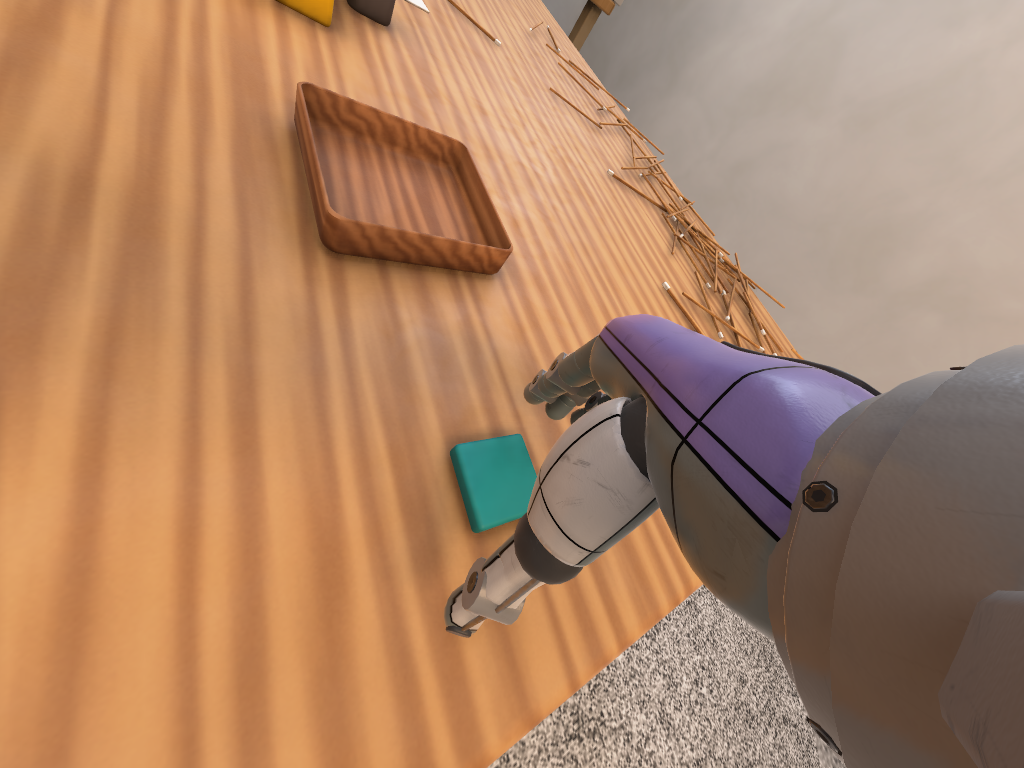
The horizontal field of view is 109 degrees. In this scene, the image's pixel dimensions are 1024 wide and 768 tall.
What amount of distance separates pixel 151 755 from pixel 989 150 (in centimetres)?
220.5

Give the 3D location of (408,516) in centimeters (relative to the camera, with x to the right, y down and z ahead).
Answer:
(-5.2, 6.6, 18.2)

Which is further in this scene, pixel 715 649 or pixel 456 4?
pixel 715 649

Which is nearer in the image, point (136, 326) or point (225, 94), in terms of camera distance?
point (136, 326)

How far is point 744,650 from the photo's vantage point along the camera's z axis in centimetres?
122.6

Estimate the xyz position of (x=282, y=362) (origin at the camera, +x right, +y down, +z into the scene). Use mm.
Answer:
(-117, -11, 187)

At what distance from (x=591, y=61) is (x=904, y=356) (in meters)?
2.483

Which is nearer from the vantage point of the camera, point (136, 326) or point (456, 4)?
point (136, 326)

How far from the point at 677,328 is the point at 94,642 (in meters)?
0.204

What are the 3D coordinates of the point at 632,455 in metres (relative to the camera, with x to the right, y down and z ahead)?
(0.028, 0.017, 0.085)

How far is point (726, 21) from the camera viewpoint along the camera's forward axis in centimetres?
179.3

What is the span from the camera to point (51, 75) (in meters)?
0.199

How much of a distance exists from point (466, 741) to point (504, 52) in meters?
0.904

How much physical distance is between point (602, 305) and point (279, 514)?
33.5 cm

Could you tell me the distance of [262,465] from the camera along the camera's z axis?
0.161 m

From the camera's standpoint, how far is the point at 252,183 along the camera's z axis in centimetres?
23.2

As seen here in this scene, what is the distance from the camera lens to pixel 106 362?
0.150m

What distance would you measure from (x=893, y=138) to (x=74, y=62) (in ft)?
7.177

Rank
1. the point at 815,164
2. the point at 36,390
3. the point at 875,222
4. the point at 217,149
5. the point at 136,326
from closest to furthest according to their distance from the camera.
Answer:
the point at 36,390
the point at 136,326
the point at 217,149
the point at 875,222
the point at 815,164

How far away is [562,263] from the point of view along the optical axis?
0.389 metres

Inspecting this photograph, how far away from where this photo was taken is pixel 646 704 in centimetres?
95.7

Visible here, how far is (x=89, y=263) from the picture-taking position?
0.165 m

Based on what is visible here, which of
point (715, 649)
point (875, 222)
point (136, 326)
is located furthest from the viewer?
point (875, 222)
